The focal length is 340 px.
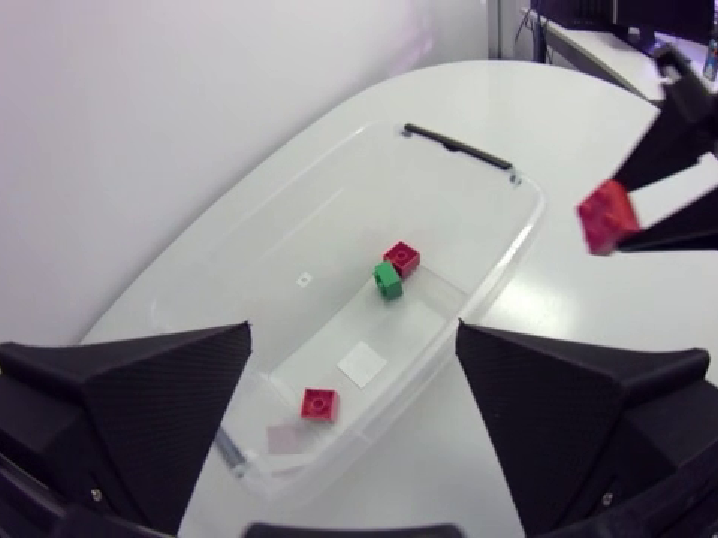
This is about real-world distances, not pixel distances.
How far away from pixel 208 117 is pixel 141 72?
0.149 metres

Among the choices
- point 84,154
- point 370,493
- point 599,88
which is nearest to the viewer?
point 370,493

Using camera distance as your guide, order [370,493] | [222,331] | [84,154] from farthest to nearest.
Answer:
[84,154], [370,493], [222,331]

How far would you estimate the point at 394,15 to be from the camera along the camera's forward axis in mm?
665

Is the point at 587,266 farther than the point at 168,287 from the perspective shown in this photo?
Yes

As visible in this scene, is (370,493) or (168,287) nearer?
(168,287)

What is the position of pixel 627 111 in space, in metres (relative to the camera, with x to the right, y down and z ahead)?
(0.604, -0.335, 0.516)

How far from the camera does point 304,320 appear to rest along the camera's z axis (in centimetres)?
38.2

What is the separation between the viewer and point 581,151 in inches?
18.61

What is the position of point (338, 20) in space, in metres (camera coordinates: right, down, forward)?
(-0.040, -0.512, 0.563)

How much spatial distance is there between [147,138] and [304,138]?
0.308 m

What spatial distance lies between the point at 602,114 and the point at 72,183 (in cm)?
96.5

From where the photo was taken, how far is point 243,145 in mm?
570

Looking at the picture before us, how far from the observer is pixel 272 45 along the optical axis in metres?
0.495

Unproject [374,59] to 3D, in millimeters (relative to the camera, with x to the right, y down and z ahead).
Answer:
(40, -502, 702)

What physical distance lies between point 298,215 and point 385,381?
19.2 centimetres

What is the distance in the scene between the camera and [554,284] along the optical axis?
0.363 metres

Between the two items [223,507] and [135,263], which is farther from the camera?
[135,263]

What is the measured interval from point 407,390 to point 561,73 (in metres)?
0.857

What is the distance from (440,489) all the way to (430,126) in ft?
1.855

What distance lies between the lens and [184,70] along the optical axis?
404 mm

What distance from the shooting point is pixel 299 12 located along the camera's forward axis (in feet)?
1.606

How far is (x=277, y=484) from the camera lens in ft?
0.485
